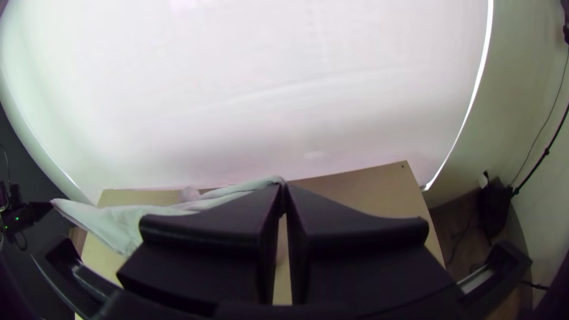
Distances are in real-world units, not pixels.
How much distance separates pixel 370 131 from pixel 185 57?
44.5cm

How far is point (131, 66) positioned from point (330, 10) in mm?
409

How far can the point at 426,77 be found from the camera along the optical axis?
0.37 m

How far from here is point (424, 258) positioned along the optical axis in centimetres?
3.2

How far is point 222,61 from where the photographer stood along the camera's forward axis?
13.64 inches

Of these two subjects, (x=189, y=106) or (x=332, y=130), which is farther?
(x=332, y=130)

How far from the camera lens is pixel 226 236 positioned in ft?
0.12

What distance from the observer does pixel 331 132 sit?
0.47 meters

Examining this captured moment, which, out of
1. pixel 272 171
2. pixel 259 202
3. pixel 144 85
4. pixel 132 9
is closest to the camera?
pixel 259 202

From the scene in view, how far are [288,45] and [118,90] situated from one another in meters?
0.41

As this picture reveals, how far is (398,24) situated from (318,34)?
0.521 feet

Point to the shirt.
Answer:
(118, 221)

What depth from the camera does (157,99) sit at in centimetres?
39.1

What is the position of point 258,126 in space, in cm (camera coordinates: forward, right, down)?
(45.1, -5.6, -1.9)

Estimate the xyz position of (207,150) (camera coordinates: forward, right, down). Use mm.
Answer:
(497, -196, 40)

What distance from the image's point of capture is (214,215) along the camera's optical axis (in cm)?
5.2

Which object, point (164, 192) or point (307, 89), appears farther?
point (164, 192)

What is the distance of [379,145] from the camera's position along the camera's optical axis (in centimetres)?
50.6
